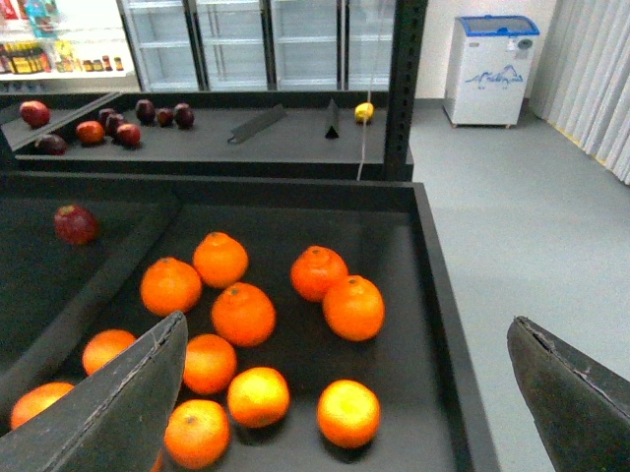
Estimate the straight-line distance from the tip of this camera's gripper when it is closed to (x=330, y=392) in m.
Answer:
0.407

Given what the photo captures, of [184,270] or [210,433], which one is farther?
[184,270]

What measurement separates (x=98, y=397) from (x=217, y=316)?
1.733 feet

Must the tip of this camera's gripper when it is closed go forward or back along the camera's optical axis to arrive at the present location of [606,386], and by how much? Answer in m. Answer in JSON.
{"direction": "back", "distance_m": 0.028}

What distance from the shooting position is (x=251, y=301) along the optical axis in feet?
1.902

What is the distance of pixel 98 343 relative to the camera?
1.739 feet

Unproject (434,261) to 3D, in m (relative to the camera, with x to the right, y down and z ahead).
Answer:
(0.209, 0.036, 0.688)

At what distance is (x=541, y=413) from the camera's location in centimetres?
8.7

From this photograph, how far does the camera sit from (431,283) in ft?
2.163

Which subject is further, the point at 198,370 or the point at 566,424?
the point at 198,370

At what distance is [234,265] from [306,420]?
29.8 centimetres

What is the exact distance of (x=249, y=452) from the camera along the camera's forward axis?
18.23 inches

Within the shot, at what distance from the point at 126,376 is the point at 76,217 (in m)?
0.892

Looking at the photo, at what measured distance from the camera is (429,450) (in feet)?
1.524

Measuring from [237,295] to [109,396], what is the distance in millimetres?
522

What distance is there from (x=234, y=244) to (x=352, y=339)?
0.906 ft

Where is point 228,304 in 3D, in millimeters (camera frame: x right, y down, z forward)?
(-127, 94, 577)

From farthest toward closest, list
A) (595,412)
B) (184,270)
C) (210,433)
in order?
(184,270), (210,433), (595,412)

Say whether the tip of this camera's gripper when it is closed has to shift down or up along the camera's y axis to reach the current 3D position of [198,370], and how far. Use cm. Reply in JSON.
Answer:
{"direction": "down", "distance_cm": 14.4}

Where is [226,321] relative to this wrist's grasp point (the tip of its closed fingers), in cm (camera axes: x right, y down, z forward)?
(-13.6, 9.4, 46.6)

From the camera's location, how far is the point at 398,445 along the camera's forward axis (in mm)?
471

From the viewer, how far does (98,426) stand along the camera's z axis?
66 mm

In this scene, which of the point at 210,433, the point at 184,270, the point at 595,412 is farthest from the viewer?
the point at 184,270

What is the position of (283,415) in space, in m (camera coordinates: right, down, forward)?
(-0.041, 0.226, 0.505)

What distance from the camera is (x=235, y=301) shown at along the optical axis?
57.5 centimetres

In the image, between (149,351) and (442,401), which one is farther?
(442,401)

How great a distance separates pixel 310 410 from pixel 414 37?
0.716 meters
